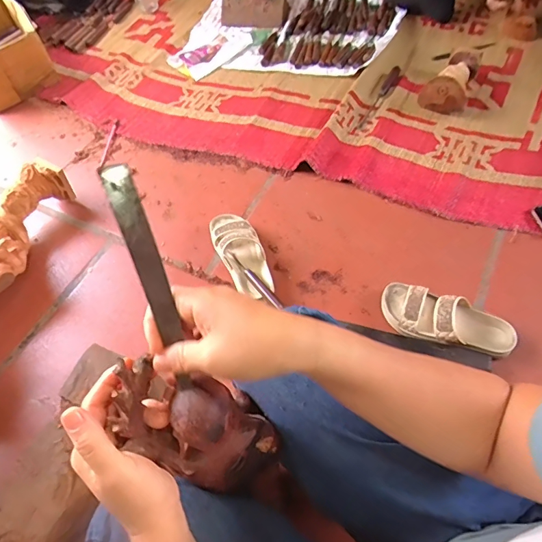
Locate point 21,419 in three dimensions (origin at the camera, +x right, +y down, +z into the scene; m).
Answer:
(-0.446, 0.265, 0.751)

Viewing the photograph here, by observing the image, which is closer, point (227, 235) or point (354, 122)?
point (227, 235)

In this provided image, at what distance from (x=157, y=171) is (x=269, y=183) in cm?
28.7

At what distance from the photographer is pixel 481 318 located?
0.729 metres

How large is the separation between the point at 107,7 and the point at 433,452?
1.721 meters

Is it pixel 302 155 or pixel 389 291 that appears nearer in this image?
pixel 389 291

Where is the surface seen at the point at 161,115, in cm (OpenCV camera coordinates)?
(-29.9, -42.5, 115.1)

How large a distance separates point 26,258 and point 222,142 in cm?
52.6

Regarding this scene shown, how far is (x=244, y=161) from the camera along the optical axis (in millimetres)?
1033

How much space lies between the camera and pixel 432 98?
102.4 cm

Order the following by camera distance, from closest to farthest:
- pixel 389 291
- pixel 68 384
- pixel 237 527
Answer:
1. pixel 237 527
2. pixel 68 384
3. pixel 389 291

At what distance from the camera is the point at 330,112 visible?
1.118m

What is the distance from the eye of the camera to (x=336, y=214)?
0.929 m

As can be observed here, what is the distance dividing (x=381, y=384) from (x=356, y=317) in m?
0.488

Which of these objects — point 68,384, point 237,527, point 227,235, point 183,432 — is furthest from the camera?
point 227,235

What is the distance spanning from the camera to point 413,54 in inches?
46.18

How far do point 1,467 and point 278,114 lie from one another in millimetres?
984

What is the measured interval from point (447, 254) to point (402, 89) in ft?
1.680

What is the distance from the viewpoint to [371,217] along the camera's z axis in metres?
0.906

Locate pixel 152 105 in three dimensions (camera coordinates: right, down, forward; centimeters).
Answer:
(-33.1, -46.4, 117.9)

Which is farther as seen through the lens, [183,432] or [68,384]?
[68,384]

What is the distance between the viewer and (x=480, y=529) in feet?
1.249

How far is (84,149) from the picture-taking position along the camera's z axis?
3.653ft
